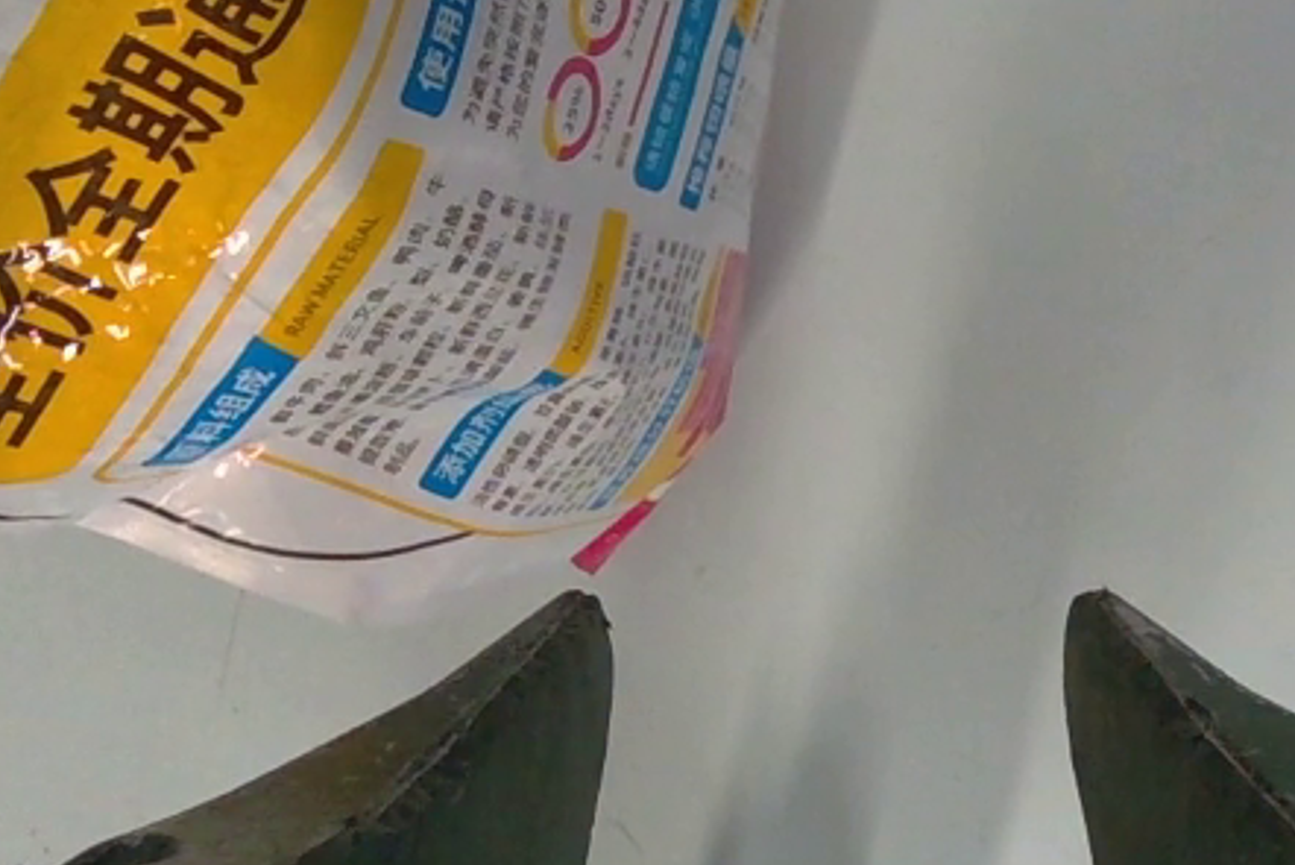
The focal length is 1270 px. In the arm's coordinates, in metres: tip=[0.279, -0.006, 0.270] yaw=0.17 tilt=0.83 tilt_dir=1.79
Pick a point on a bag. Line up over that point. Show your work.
Bag: pixel (174, 95)
Going straight down, the gripper lands at: (887, 468)
Error right in the image ≈ -0.085 m
Error up in the image ≈ 0.065 m
Image right, in the arm's axes = (cos(yaw), sin(yaw)) = (cos(0.17), sin(0.17)) = (0.986, 0.169)
Image up, in the arm's axes = (-sin(yaw), cos(yaw)) = (-0.169, 0.986)
Move = error right · image right + error up · image up = -0.085 · (0.986, 0.169) + 0.065 · (-0.169, 0.986) = (-0.095, 0.050) m
New position = tip + move = (0.279, -0.006) + (-0.095, 0.050) = (0.184, 0.044) m
Distance to move = √((-0.095)² + 0.050²) = 0.107 m
Lined up before moving (within 0.02 m)? 0.107 ≥ 0.02, so no
